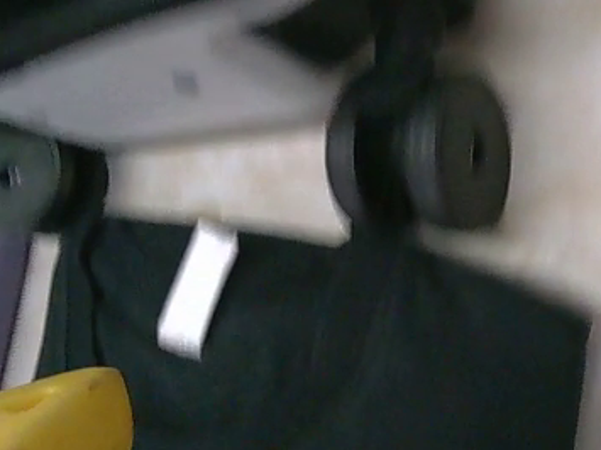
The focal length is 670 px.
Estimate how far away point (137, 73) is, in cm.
23.8
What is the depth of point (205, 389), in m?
0.258
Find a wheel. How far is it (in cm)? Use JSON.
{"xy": [454, 141], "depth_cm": 20.6}
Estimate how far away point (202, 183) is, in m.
0.323
